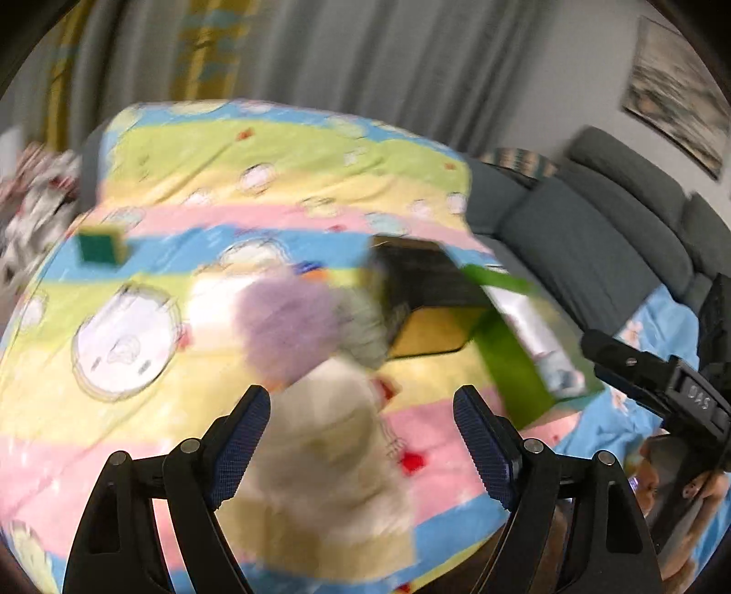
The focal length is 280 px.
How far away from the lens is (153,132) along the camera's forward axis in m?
0.377

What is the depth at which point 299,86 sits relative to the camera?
29.25 inches

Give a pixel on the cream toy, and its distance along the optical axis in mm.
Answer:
[329,438], 241 mm

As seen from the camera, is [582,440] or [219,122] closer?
[582,440]

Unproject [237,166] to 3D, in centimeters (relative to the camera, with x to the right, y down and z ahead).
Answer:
(-26.9, -31.4, 50.3)

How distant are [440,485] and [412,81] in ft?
4.250

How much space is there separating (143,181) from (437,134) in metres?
1.214

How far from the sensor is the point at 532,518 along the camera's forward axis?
4.2 centimetres

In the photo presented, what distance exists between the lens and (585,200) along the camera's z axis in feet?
2.332

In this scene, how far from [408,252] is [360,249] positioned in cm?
16.0

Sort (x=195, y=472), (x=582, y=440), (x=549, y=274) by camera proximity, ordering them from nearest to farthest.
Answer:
(x=195, y=472) < (x=582, y=440) < (x=549, y=274)

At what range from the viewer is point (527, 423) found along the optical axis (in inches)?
11.20

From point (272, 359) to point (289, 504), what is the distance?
0.131 m

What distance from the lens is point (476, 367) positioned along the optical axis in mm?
372

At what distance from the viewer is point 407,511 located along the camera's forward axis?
0.685 feet

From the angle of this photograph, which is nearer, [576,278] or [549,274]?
[576,278]

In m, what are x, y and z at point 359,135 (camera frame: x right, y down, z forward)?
(-0.007, -0.451, 0.616)

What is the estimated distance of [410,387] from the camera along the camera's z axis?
32.2 cm
